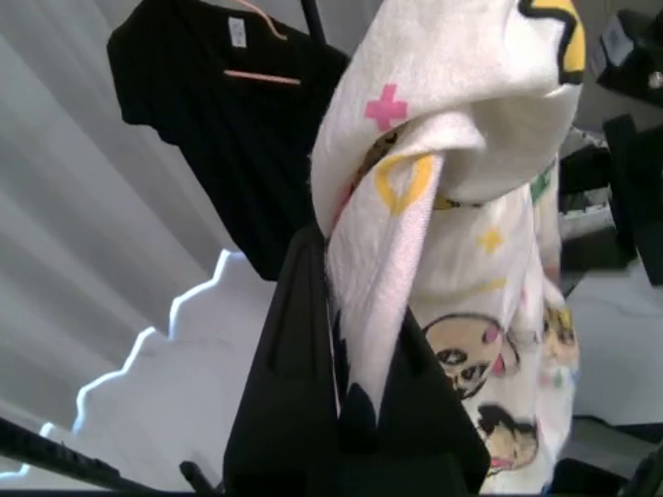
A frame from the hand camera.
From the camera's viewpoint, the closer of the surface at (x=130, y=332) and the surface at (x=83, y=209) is the surface at (x=83, y=209).
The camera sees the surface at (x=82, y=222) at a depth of 1.14 meters.
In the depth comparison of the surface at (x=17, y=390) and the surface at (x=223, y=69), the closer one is the surface at (x=223, y=69).
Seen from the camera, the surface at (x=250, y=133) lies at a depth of 0.68 meters.
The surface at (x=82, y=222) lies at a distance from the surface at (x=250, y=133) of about 0.72 meters.
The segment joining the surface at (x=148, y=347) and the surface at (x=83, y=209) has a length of 0.55 meters.
